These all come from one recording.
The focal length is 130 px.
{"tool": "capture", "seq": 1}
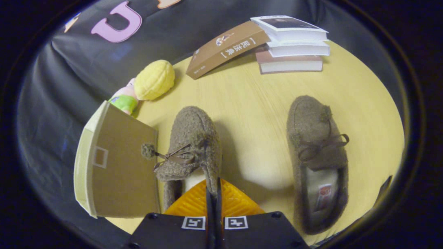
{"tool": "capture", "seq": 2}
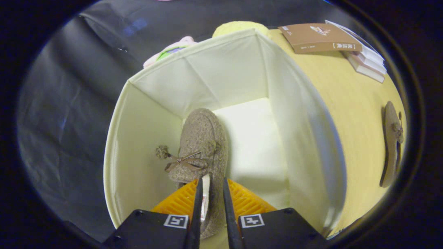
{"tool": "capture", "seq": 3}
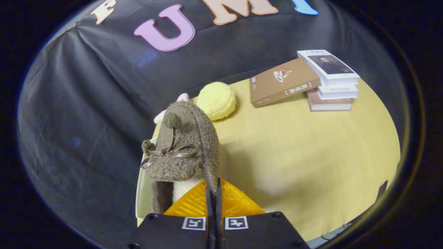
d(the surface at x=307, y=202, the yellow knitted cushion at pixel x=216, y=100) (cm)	46.8
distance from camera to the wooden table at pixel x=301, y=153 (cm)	32.6
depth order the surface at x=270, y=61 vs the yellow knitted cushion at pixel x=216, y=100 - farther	surface at x=270, y=61
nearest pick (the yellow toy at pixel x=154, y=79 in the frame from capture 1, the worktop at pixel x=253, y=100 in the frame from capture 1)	worktop
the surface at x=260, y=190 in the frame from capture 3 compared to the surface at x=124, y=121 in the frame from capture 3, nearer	surface at x=260, y=190 in the frame from capture 3
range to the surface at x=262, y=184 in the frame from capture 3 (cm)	32.4
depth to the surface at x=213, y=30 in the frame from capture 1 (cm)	50.6
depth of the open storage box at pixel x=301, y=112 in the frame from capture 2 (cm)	9.8
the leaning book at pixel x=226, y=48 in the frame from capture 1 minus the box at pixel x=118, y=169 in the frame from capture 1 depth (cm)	11.2
